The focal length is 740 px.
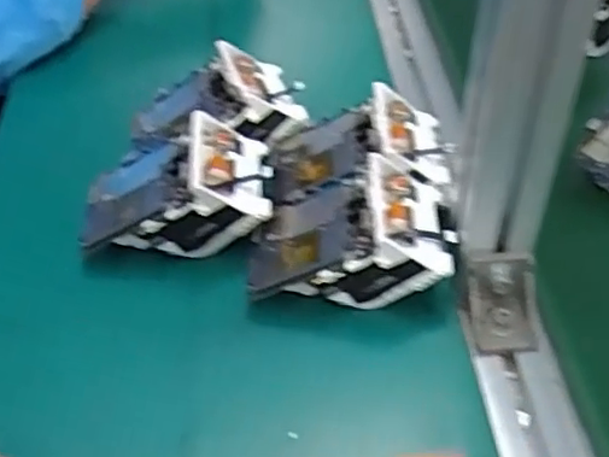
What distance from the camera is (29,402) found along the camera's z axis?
1.530 ft

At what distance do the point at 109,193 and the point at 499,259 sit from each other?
9.78 inches

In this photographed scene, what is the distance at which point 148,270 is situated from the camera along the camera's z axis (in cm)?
45.6

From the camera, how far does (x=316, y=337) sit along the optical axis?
421mm

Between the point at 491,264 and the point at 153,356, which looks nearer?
the point at 491,264

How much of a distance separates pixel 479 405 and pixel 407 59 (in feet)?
1.102

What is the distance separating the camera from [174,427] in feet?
1.440

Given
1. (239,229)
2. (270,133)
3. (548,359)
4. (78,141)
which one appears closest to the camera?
(548,359)

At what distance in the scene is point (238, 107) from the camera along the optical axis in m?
0.495

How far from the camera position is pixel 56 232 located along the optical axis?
540 mm

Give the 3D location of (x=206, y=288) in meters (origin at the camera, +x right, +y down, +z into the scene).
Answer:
(-0.056, 0.035, 0.434)

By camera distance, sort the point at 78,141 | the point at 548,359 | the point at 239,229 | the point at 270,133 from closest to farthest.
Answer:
the point at 548,359 < the point at 239,229 < the point at 270,133 < the point at 78,141

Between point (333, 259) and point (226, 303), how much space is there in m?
0.071

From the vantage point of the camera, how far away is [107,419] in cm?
44.9

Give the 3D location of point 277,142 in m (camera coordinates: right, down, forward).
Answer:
(-0.018, -0.059, 0.508)

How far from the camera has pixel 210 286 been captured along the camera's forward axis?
0.435m

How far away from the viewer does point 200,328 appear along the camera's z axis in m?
0.434

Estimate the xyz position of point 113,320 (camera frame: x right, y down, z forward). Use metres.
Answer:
(-0.114, 0.055, 0.454)

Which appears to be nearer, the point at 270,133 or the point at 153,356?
the point at 153,356

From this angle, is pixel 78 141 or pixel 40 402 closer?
pixel 40 402

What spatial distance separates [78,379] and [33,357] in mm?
34

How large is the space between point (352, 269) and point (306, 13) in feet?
1.395

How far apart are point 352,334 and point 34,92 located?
0.366 metres
